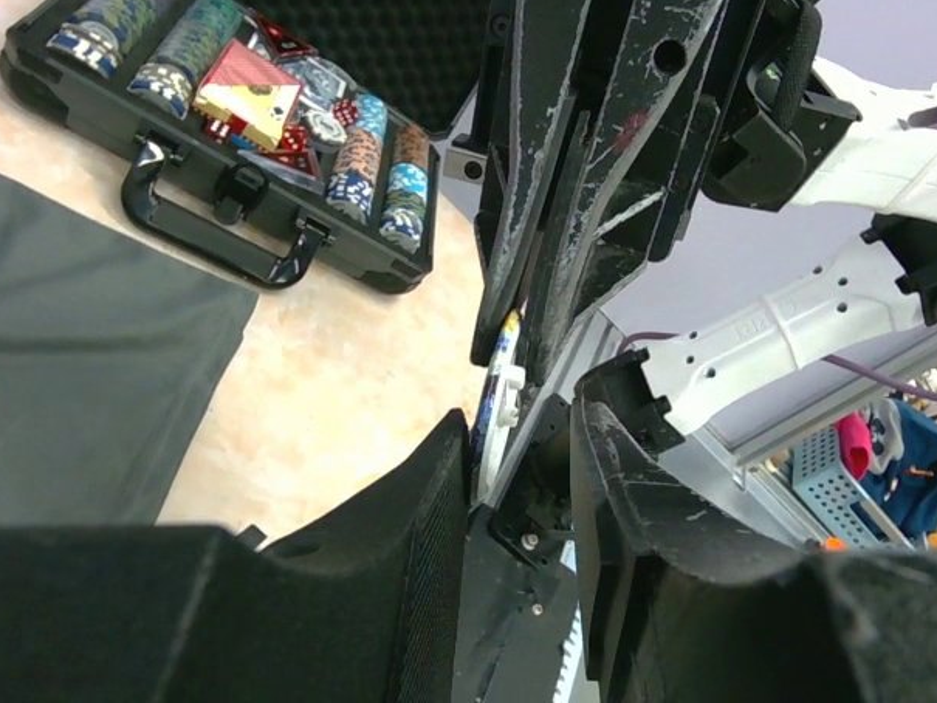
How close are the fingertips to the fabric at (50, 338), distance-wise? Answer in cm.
36.4 centimeters
